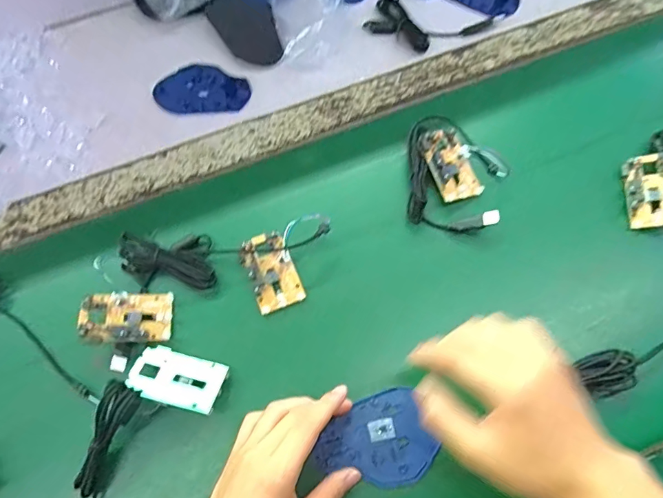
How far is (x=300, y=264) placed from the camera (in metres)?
0.429

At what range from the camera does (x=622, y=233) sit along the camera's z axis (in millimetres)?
426

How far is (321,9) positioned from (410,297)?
0.364 m

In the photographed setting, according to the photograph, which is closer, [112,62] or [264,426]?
[264,426]

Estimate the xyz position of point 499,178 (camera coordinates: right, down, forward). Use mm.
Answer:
(175, -72, 454)

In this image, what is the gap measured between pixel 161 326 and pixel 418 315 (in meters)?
0.249

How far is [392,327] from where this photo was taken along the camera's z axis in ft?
1.420

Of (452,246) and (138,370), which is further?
(452,246)

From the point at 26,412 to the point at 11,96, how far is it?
37.4cm

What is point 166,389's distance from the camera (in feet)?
1.212

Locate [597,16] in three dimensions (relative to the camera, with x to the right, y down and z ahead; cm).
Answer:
(32.4, -28.1, 54.6)

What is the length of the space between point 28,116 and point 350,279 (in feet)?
1.409

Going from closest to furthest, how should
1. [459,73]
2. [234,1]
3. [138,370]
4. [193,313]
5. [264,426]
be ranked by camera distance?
[264,426]
[138,370]
[193,313]
[459,73]
[234,1]

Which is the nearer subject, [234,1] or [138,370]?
[138,370]

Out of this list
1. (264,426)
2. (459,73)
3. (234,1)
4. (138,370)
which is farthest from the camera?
(234,1)

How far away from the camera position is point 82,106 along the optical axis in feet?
1.746

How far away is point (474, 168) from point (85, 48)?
0.491m

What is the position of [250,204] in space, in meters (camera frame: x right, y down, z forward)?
(-0.084, -0.046, 0.464)

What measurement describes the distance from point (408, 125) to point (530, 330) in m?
0.272

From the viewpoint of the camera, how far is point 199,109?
51.9cm

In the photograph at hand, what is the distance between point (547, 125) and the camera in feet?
1.555

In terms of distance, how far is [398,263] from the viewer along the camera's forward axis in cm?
43.8

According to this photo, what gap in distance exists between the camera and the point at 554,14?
1.805 ft
